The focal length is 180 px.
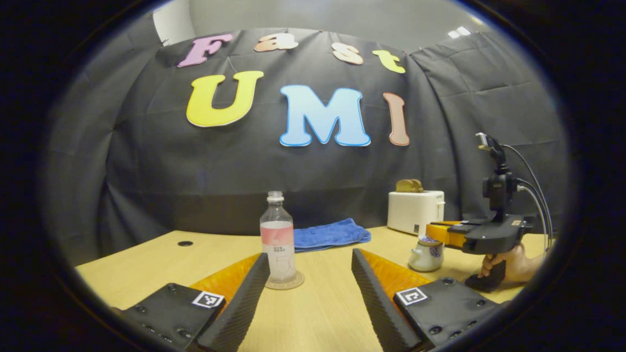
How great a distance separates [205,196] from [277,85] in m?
0.639

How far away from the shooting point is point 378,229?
688 mm

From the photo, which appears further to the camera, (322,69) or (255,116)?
(322,69)

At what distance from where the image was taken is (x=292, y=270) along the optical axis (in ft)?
1.021

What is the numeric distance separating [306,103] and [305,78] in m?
0.172

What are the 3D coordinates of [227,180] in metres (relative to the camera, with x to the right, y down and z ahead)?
(-0.333, 0.020, 0.624)

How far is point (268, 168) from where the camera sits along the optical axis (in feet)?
2.152

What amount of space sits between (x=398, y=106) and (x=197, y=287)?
3.401ft

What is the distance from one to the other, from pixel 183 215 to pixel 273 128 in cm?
57.8

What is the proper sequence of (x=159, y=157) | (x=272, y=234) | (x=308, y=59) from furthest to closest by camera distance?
(x=308, y=59)
(x=159, y=157)
(x=272, y=234)

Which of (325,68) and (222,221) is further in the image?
(325,68)

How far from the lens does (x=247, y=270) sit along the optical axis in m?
0.105

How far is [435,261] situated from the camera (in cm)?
27.2

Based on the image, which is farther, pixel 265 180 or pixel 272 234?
pixel 265 180

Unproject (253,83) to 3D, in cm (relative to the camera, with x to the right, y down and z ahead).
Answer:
(-27.2, -49.0, 67.6)

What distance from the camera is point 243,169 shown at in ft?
2.095

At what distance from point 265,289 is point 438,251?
381mm

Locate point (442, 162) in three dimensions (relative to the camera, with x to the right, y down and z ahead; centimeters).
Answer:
(74.2, -9.2, 80.0)

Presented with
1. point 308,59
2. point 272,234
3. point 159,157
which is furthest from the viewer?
point 308,59

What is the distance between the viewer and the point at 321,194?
685 millimetres

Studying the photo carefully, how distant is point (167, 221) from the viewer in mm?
563

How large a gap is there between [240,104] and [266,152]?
0.280 meters

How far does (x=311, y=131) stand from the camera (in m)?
0.697
